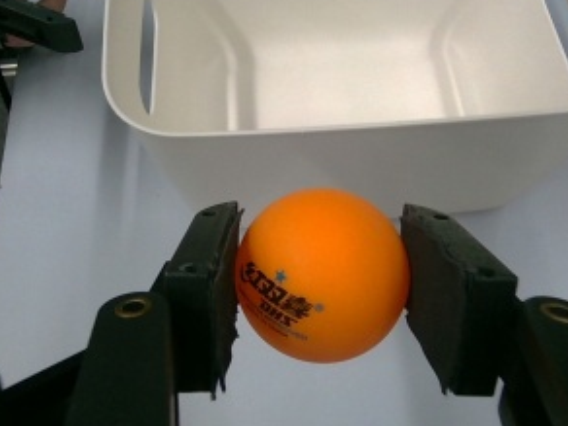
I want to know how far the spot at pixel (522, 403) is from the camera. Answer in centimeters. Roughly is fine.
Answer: 6 centimeters
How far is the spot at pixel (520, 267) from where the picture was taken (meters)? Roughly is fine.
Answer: 0.30 meters
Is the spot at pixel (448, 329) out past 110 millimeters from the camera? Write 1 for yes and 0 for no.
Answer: 0
